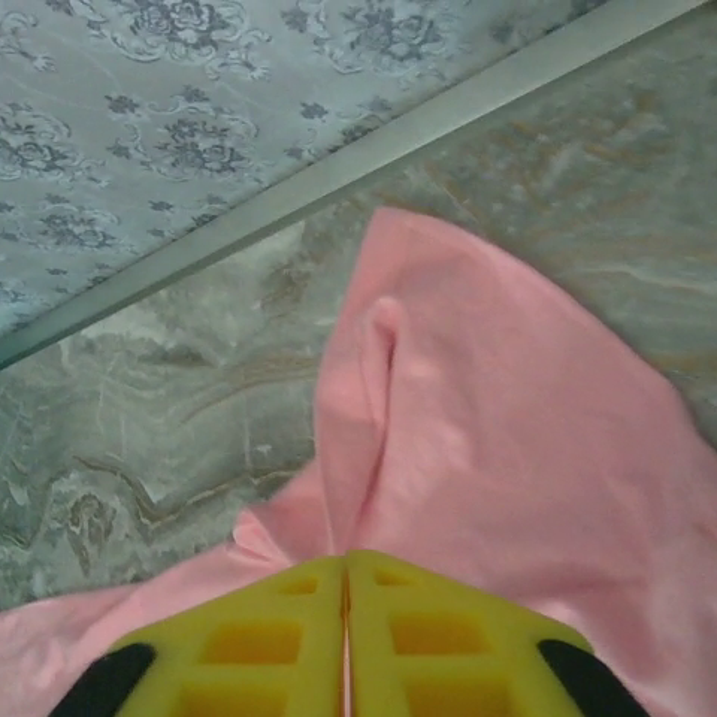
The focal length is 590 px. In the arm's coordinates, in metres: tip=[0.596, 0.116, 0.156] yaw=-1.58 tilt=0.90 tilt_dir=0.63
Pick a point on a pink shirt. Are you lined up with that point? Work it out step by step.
Pink shirt: pixel (502, 450)
Where the gripper would land if it went straight down: (578, 535)
Offset right in the picture ~ -0.023 m
Offset up in the picture ~ 0.030 m
Picture right, in the arm's axes = (cos(yaw), sin(yaw)) = (cos(-1.58), sin(-1.58)) = (-0.009, -1.000)
Picture up, in the arm's axes = (-sin(yaw), cos(yaw)) = (1.000, -0.009)
Move = offset right * picture right + offset up * picture up = -0.023 * (-0.009, -1.000) + 0.030 * (1.000, -0.009) = (0.030, 0.023) m
Goal = tip + move = (0.596, 0.116) + (0.030, 0.023) = (0.626, 0.139) m
Length of the move = sqrt(0.030**2 + 0.023**2) = 0.038 m
Lined up (within 0.02 m)? 0.038 >= 0.02, so no
